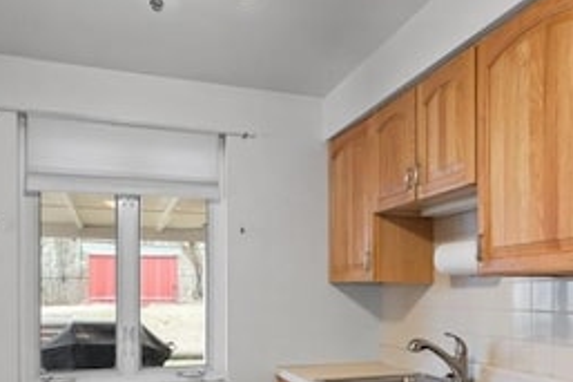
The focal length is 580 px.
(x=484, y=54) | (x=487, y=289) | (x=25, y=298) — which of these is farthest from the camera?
(x=25, y=298)

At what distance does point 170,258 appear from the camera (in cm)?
306

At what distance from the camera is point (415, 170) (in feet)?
7.54

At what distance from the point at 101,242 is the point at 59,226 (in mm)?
205

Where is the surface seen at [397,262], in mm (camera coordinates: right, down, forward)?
(528, 346, 2656)

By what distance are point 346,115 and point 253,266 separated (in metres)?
0.91

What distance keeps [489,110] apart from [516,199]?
334 mm

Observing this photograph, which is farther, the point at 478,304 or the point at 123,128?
the point at 123,128

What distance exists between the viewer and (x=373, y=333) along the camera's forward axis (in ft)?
10.4

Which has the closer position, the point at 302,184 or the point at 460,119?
the point at 460,119

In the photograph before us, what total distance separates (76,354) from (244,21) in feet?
5.76

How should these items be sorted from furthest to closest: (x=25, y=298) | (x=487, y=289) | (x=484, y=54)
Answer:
(x=25, y=298), (x=487, y=289), (x=484, y=54)

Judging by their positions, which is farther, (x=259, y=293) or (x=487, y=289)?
(x=259, y=293)

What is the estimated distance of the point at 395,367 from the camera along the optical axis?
9.46ft

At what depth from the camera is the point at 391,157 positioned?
254 centimetres

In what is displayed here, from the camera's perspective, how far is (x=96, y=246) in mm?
2948

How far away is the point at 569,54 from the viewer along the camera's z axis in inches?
60.9

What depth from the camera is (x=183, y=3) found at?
91.1 inches

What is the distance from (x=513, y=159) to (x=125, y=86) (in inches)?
78.6

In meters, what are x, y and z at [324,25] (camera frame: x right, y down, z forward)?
(0.16, -0.63, 2.47)

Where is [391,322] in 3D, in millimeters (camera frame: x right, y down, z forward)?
(583, 735, 3072)

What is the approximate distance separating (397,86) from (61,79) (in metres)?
1.59

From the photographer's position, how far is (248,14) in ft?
7.83
